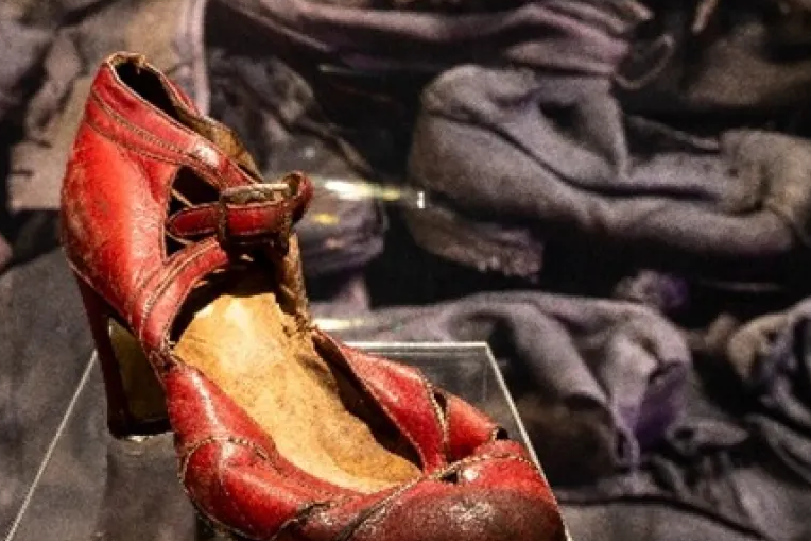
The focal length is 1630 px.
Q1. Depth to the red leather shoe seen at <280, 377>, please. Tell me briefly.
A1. About 54cm from the camera.

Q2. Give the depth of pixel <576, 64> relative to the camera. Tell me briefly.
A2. Roughly 78cm.

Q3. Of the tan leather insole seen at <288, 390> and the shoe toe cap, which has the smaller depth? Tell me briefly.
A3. The shoe toe cap, by the look of it.

